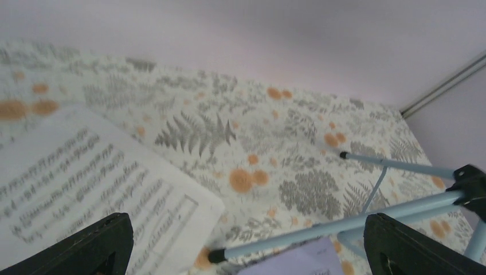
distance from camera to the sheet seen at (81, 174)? Around 347 millimetres
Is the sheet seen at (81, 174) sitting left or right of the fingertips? Left
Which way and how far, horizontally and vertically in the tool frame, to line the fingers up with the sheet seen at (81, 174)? Left: 234 millimetres; down: 123 millimetres
